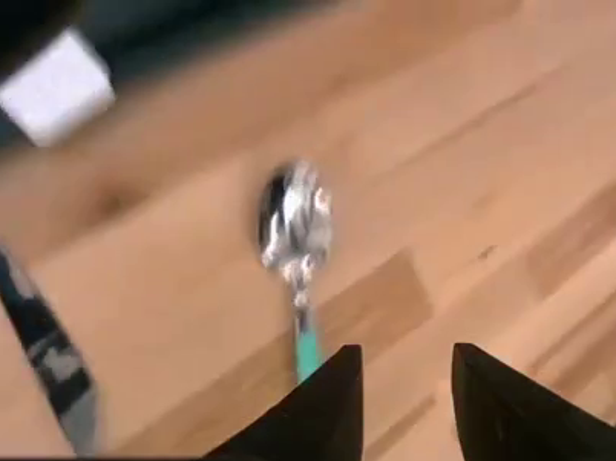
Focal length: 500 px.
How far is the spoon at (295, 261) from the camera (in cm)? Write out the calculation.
True size ≈ 10.5 cm
Edges: (295, 161), (295, 360)
Size in pixels = 360 - 161 = 199 px
Depth = focal length * true size / size in pixels = 500 * 10.5 / 199 = 26.4 cm
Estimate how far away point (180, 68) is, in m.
0.22
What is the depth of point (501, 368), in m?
0.09
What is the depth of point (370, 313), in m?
0.28
